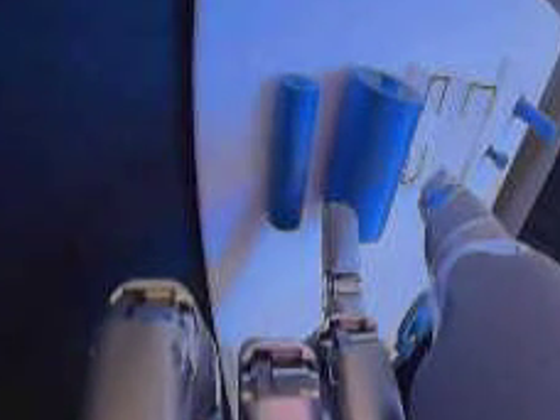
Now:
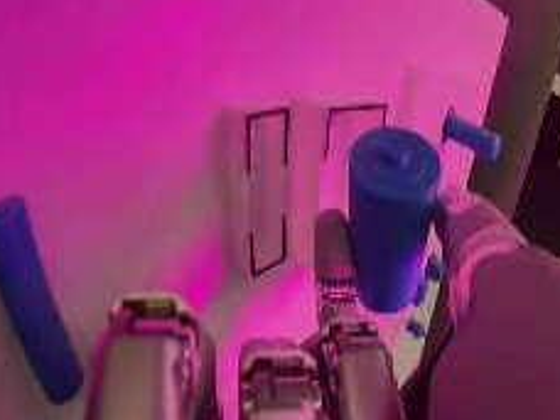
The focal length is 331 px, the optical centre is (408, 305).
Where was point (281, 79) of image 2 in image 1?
[438, 52]
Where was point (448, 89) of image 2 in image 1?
[521, 77]
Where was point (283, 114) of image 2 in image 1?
[443, 78]
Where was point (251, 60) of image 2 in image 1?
[428, 35]
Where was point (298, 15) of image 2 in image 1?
[456, 11]
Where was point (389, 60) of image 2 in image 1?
[493, 51]
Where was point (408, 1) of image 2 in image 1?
[513, 10]
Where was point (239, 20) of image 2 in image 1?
[428, 7]
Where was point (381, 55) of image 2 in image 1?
[490, 47]
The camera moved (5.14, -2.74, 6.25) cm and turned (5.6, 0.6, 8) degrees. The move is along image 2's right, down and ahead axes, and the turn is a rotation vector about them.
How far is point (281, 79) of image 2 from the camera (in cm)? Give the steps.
In image 1: (438, 52)
Lens distortion: too large to triangulate
Depth by eye ≈ 11.6 cm
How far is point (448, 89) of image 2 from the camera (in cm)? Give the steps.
In image 1: (521, 77)
Lens distortion: too large to triangulate
Depth by eye ≈ 23.2 cm
